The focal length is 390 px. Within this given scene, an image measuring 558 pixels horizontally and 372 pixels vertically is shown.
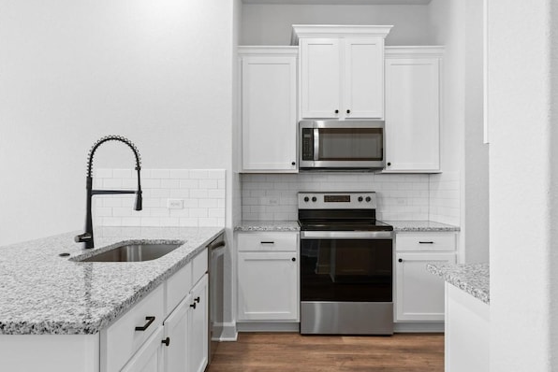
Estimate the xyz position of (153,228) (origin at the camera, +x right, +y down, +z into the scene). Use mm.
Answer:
(-926, 314, 2887)

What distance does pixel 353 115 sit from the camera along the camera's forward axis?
3.40 meters

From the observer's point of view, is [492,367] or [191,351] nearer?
[492,367]

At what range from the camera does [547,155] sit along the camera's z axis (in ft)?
2.55

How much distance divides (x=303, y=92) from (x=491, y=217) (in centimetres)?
257

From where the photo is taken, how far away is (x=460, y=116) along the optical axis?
3.18m

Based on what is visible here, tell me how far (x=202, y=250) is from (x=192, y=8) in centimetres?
190

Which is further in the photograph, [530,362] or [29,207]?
[29,207]

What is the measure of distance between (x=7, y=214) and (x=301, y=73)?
2.63 m

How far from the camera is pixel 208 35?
3035mm

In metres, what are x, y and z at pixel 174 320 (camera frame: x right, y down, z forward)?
(-0.45, 0.57, 1.67)

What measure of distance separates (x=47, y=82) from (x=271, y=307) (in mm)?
2505

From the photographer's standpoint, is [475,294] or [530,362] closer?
[530,362]

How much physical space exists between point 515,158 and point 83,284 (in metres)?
1.25

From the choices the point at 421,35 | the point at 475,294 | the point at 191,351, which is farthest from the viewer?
the point at 421,35

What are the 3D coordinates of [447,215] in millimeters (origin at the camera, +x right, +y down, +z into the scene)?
(1452, 254, 3380)

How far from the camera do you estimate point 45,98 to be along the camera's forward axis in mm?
3062

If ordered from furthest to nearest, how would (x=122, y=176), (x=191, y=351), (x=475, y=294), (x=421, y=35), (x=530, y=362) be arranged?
1. (x=421, y=35)
2. (x=122, y=176)
3. (x=191, y=351)
4. (x=475, y=294)
5. (x=530, y=362)

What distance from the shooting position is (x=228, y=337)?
3070mm

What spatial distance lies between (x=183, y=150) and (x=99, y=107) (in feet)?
2.41

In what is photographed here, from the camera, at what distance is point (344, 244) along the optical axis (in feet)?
10.3

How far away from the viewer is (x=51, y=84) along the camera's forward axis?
3.06m

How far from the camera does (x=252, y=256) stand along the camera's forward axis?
10.4 feet
